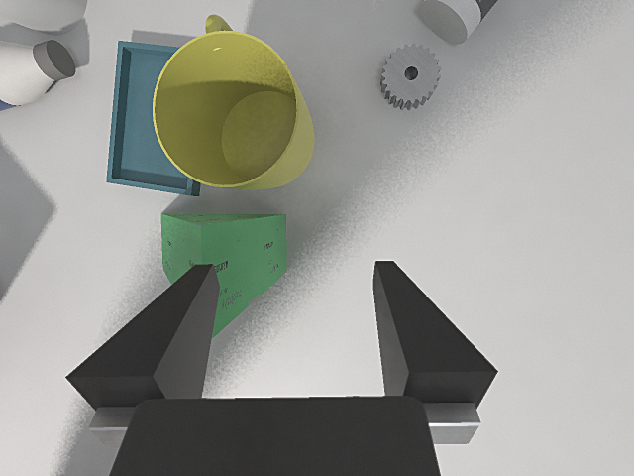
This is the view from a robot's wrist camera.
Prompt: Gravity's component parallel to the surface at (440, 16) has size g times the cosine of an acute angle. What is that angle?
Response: 0°

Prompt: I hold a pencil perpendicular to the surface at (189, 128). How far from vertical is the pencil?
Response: 88°

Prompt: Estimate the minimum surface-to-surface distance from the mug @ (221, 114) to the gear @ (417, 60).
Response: 6 centimeters

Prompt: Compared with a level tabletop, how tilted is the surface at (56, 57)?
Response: 90°

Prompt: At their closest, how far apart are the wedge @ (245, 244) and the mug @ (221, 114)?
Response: 2 centimeters

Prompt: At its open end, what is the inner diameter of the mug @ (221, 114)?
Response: 9 centimeters

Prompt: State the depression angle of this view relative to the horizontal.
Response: 81°

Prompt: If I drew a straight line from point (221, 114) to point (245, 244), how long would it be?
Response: 15 centimeters

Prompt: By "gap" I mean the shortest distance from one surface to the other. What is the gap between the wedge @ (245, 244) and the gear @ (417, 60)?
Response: 13 centimeters

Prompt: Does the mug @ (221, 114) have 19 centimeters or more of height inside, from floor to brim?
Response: No

